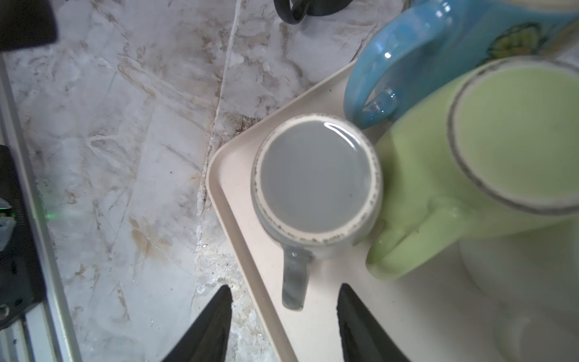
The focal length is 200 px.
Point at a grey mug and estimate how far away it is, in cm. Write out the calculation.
Location: (314, 179)
Edges: (261, 224), (382, 187)
Size in pixels = √((382 - 261)² + (224 - 187)²) = 127 px
True size ≈ 5.0 cm
Distance from the camera = focal length · true size / size in pixels = 200 · 5.0 / 127 = 7.9 cm
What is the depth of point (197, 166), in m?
0.211
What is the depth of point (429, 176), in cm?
9.0
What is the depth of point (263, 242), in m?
0.183
